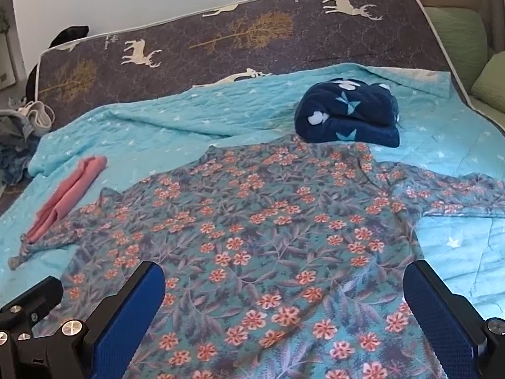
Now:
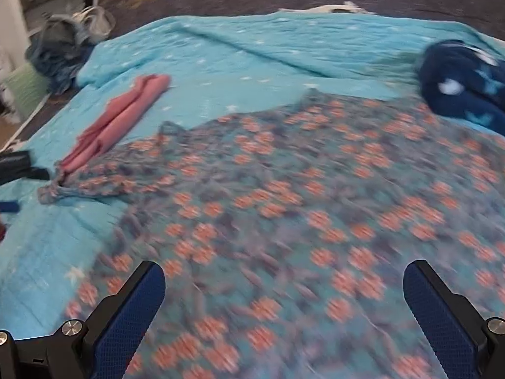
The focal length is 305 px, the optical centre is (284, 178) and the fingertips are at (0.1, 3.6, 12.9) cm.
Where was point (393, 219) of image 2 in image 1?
[261, 217]
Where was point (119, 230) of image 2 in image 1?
[75, 258]
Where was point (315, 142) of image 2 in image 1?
[210, 183]
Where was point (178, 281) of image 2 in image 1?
[114, 281]
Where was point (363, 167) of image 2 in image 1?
[244, 191]
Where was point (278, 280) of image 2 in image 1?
[178, 266]
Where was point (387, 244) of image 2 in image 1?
[254, 232]
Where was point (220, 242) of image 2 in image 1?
[142, 253]
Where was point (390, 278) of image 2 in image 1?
[255, 252]
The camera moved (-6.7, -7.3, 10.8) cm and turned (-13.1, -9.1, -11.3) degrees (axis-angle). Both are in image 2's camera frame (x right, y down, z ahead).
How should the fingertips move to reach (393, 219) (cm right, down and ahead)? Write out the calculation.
In image 1: (261, 217)
Lens distortion: too large to triangulate
Depth ≈ 25.3 cm
Right of the camera ≈ 9.6 cm
Down from the camera ≈ 3.6 cm
Offset = (right, down, depth) − fingertips = (9.6, 3.6, 25.3) − (0.1, 3.6, 12.9) = (9.5, 0.0, 12.4) cm
Would closing now pinch that exact spot? no
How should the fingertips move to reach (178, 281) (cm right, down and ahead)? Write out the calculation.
In image 1: (114, 281)
Lens distortion: significant, but it mostly cancels in the depth
Corrected for the turn = (114, 281) rotated by (13.1, 9.1, 11.3) degrees = (169, 177)
Disparity in y = 177 − 281 = -104 px
Pixels from centre = 177 − 178 = -1 px
Depth = (focal length × move down − pixels from centre × move ahead) / disparity = (305 × (-7.3) − (-1) × 10.8) / (-104) = (-2226.5 − (-10.8)) / (-104) = -2215.7 / (-104) = 21.3 cm
Right of the camera ≈ -8.1 cm
Down from the camera ≈ 7.8 cm
Offset = (right, down, depth) − fingertips = (-8.1, 7.8, 21.3) − (0.1, 3.6, 12.9) = (-8.2, 4.2, 8.4) cm
Would closing now pinch that exact spot? no
